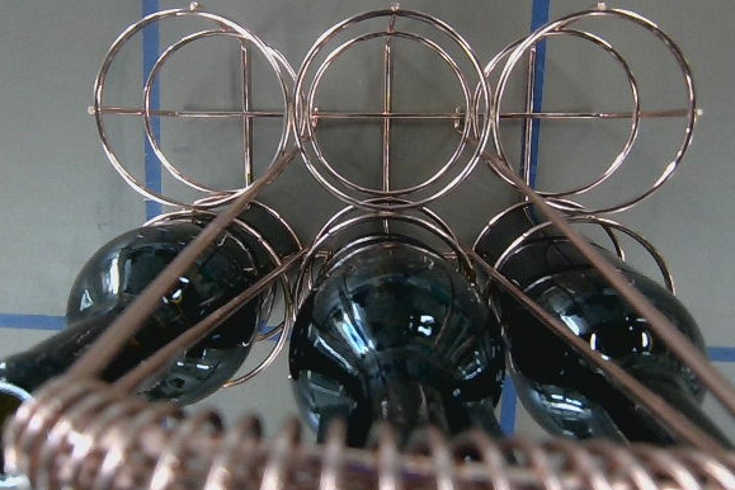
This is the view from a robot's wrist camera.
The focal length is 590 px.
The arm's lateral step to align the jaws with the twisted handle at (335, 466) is 17 mm to the left.
